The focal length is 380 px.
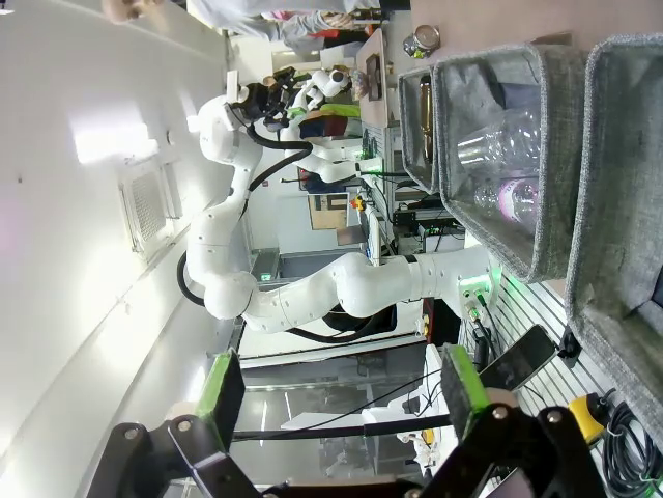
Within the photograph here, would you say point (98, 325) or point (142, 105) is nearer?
point (98, 325)

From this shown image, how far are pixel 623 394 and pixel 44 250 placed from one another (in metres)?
2.17

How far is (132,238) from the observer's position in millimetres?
2447

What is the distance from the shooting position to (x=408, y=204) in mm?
2375

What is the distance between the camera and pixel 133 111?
2481 millimetres

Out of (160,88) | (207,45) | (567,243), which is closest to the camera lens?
(567,243)

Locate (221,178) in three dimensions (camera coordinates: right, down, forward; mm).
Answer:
(-1409, -975, 4572)

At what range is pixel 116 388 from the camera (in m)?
2.02

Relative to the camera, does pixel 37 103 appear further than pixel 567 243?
Yes

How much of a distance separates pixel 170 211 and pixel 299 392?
2.07 m

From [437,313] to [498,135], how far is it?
74.93 inches

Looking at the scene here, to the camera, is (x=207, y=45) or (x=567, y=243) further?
(x=207, y=45)

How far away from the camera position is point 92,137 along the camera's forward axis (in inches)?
78.36

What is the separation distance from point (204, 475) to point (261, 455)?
3.47 m

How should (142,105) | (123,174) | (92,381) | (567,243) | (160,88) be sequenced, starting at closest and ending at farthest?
(567,243)
(92,381)
(123,174)
(142,105)
(160,88)

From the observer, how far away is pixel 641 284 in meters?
0.23

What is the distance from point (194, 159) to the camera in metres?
3.72

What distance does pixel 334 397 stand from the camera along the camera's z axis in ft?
11.10

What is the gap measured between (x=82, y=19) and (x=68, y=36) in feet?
0.73

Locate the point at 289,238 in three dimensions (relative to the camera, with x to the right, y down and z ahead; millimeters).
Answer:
(-523, -217, 4622)

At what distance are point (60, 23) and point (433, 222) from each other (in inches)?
106.39

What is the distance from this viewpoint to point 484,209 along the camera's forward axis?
1.712ft

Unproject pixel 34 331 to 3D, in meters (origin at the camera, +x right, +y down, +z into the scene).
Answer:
(-1.468, 0.375, 1.411)
